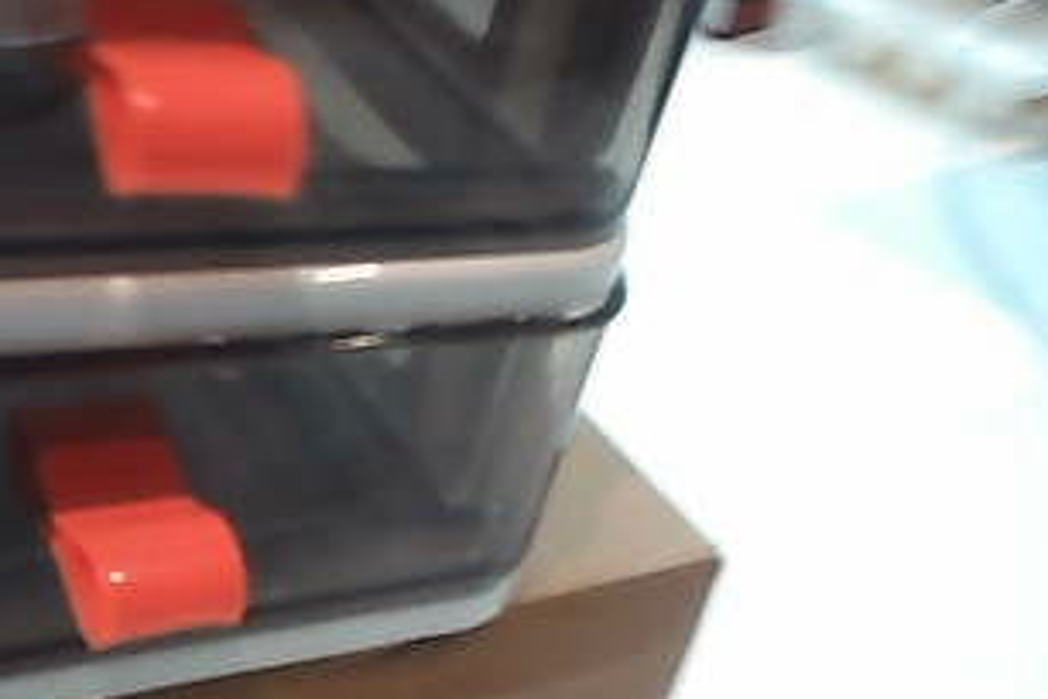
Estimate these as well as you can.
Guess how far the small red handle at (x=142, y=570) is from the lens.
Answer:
15.4 centimetres
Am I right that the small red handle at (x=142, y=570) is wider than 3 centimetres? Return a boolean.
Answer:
False
